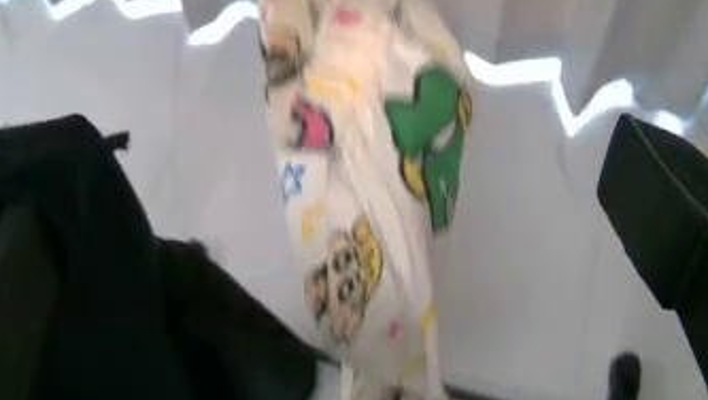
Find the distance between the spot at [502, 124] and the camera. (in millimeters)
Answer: The depth is 1355 mm.
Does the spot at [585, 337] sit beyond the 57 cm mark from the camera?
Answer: yes
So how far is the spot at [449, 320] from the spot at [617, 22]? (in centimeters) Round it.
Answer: Roughly 58 cm.
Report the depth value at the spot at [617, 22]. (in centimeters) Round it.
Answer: Estimated at 120 cm.
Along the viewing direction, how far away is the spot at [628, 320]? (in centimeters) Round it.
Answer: The camera is 118 cm from the spot at [628, 320].
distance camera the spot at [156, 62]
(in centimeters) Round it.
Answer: It's roughly 147 cm from the lens.
